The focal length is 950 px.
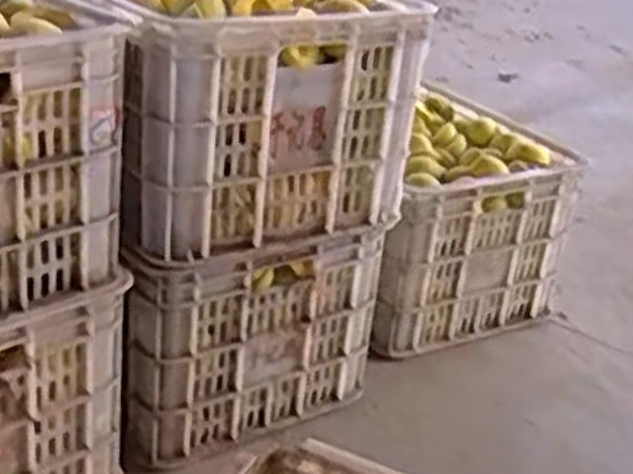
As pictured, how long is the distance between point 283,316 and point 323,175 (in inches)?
7.57

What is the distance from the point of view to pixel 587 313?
1587 mm

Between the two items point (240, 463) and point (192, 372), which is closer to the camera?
point (240, 463)

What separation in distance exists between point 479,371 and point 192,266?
55.0 cm

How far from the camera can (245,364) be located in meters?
1.148

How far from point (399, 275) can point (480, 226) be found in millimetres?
142

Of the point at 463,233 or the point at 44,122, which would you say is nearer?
the point at 44,122

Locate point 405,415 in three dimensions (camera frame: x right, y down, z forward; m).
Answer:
(0.120, 0.242, 1.303)

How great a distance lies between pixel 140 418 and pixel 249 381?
5.60 inches

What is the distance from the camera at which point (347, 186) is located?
1.097 meters

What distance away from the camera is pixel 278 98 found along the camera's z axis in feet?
3.254

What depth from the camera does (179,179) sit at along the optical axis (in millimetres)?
968

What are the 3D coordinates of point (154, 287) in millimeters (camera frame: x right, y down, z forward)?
(-176, 55, 1027)

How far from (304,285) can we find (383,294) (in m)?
0.230

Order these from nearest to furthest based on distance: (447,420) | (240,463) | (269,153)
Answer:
(240,463), (269,153), (447,420)

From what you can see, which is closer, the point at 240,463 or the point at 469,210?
the point at 240,463

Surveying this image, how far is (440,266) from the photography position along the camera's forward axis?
4.482ft

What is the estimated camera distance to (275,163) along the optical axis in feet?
3.375

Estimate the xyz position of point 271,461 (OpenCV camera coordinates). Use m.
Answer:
(-0.037, 0.181, 0.770)

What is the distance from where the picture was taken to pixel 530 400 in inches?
52.64

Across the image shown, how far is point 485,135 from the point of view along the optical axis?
158.5 cm

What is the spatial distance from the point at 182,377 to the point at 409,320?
1.345 ft

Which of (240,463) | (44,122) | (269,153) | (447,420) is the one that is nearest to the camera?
(240,463)
